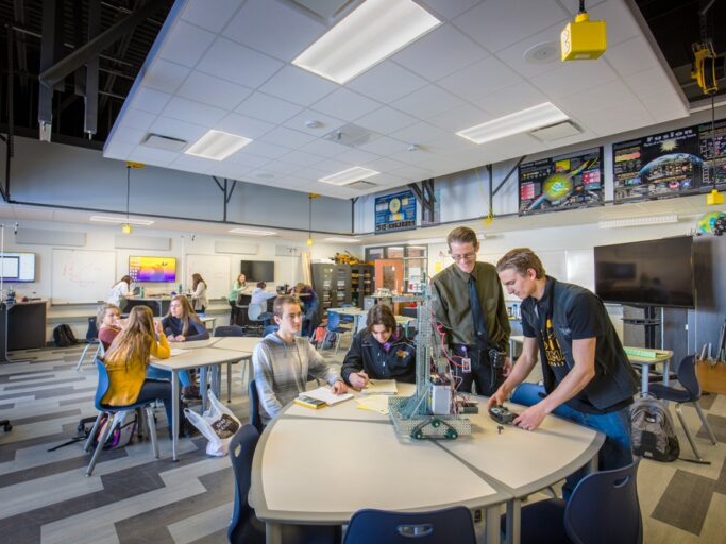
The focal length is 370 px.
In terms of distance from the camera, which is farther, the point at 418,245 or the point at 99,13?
the point at 418,245

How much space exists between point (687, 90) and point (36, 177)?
9.41 m

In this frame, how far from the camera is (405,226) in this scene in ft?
28.6

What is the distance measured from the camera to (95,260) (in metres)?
7.86

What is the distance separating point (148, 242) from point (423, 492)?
29.8 feet

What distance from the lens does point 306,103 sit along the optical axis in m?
3.60

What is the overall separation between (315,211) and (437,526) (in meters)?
8.89

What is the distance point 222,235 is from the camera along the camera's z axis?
9.57 metres

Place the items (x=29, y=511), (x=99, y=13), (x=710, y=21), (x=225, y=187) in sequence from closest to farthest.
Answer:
(x=29, y=511) → (x=99, y=13) → (x=710, y=21) → (x=225, y=187)

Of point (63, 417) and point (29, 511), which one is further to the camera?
point (63, 417)

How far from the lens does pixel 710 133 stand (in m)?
4.72

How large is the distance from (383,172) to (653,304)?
4147 millimetres

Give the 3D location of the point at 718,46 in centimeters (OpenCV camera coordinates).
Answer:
(404, -257, 438)

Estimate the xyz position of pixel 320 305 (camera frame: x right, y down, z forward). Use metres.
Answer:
(-1.23, 0.96, 10.58)

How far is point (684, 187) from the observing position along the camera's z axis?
4841 mm

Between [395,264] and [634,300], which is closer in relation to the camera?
[634,300]

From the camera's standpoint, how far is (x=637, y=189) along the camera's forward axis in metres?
5.24

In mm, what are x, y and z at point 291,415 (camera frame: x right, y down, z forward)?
(-354, 712, 1824)

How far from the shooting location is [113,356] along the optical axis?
2806 mm

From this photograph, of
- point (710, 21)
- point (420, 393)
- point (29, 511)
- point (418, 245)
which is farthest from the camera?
point (418, 245)

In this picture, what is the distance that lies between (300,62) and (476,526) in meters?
3.46

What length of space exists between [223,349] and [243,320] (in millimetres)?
6136

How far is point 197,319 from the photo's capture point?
14.6ft
